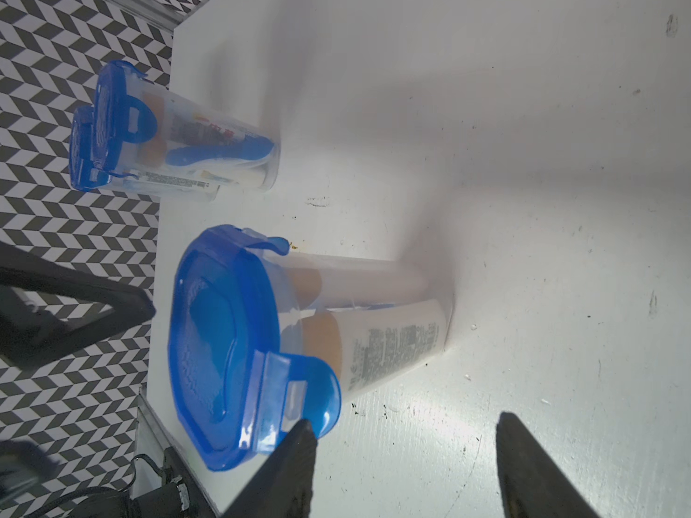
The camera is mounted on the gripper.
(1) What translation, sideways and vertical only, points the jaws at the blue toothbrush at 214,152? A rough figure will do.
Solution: Slide 171 mm left and 37 mm up.
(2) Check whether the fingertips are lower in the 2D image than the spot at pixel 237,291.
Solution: Yes.
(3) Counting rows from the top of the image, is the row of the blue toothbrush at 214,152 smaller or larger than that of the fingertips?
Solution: The row number is smaller for the blue toothbrush at 214,152.
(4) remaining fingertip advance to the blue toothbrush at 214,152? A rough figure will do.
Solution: 252 mm ahead.
